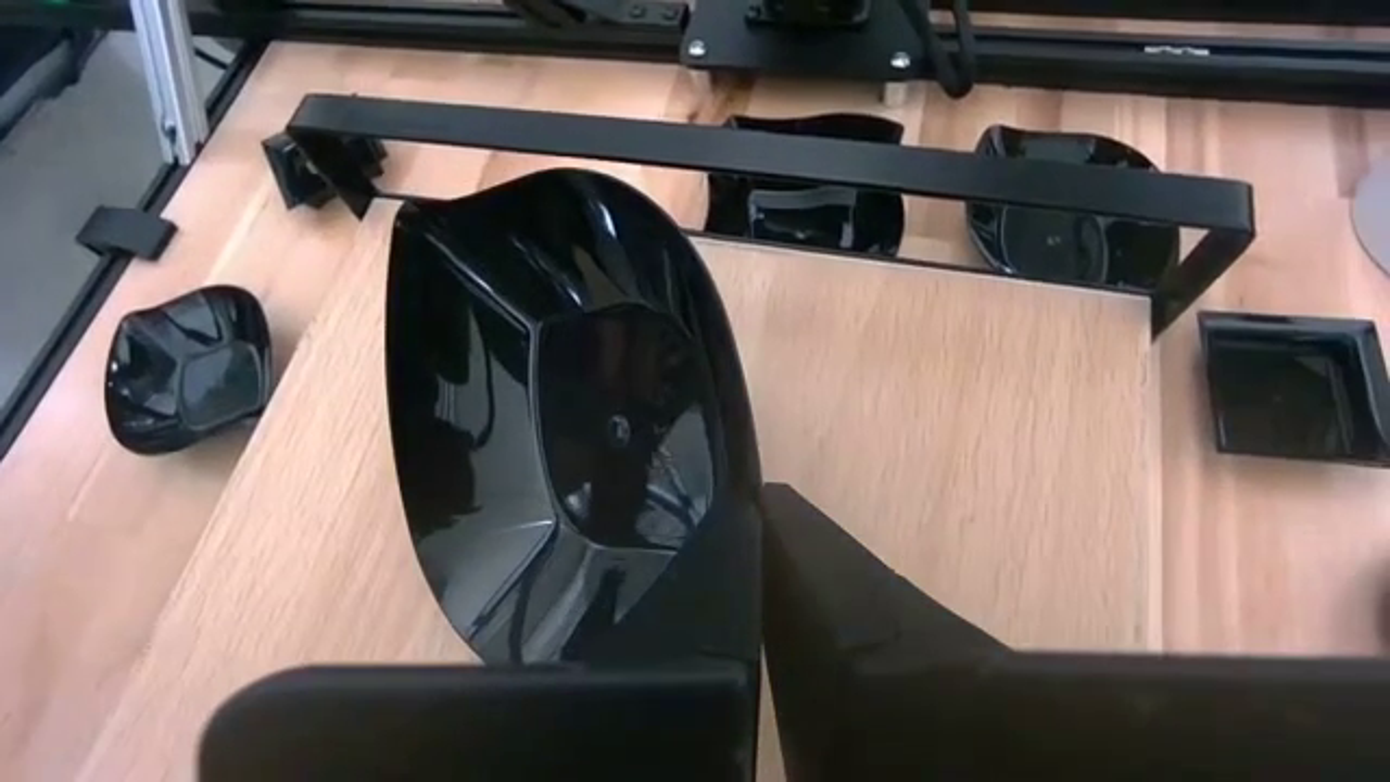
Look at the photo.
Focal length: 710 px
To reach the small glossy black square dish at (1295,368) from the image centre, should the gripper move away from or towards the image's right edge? towards
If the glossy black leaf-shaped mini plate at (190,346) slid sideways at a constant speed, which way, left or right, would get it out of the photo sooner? left
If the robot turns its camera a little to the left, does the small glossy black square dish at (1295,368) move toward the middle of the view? no
